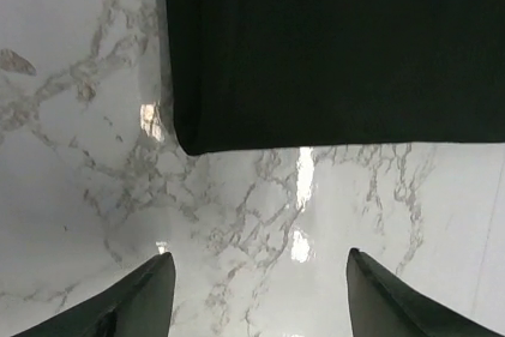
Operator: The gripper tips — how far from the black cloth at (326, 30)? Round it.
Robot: Distance from the fingertips to the black cloth: 3 in.
